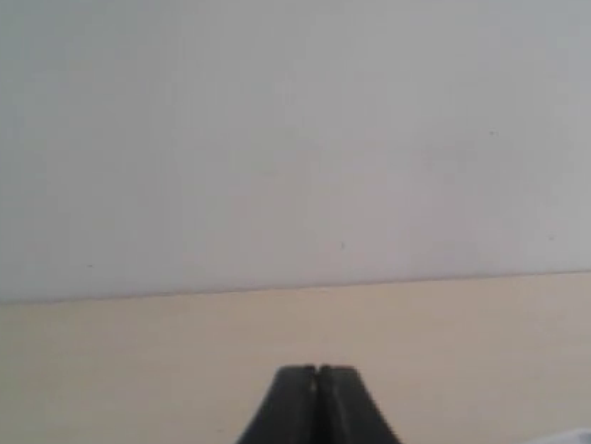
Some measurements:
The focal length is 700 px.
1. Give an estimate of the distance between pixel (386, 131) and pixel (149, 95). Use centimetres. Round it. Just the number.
23
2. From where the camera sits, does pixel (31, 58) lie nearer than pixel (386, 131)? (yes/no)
Yes
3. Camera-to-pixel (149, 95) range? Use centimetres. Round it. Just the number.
62
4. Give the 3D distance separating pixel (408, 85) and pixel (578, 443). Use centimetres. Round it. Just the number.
34
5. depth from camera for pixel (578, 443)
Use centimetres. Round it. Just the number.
51
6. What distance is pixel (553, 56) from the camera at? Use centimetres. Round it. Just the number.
68
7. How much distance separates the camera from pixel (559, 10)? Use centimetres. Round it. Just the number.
66
